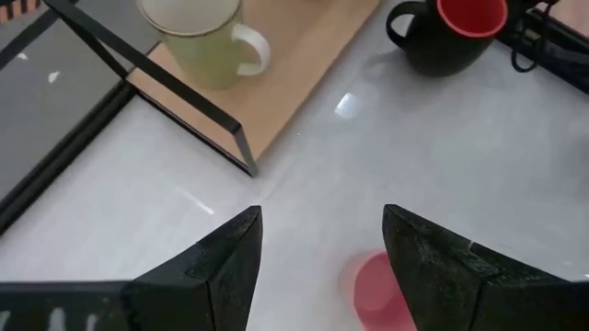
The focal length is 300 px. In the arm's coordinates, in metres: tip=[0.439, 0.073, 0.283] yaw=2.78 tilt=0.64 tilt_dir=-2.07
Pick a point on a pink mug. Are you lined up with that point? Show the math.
Pink mug: at (376, 290)
Going straight down, the gripper lands at: (283, 245)
Offset right in the picture ≈ 0.115 m
Offset up in the picture ≈ -0.054 m
Picture right, in the arm's axes = (cos(yaw), sin(yaw)) = (cos(2.78), sin(2.78)) = (-0.935, 0.354)
Picture up, in the arm's axes = (-sin(yaw), cos(yaw)) = (-0.354, -0.935)
Move = offset right × picture right + offset up × picture up = 0.115 × (-0.935, 0.354) + (-0.054) × (-0.354, -0.935) = (-0.088, 0.091) m
Goal = tip + move = (0.439, 0.073) + (-0.088, 0.091) = (0.351, 0.164) m
Distance to move = √((-0.088)² + 0.091²) = 0.127 m
Lined up (within 0.02 m)? 0.127 ≥ 0.02, so no
